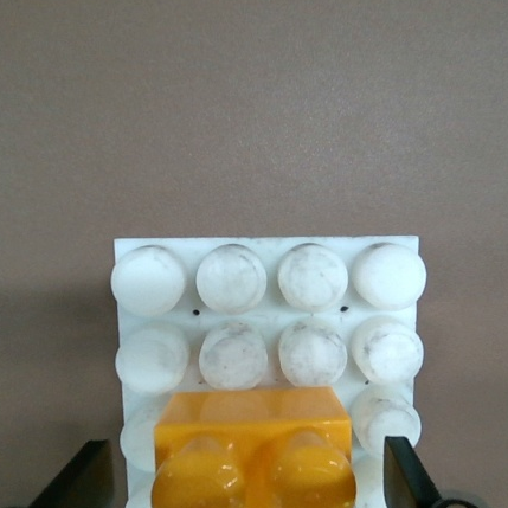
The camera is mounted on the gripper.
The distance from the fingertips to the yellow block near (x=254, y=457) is 15 mm.
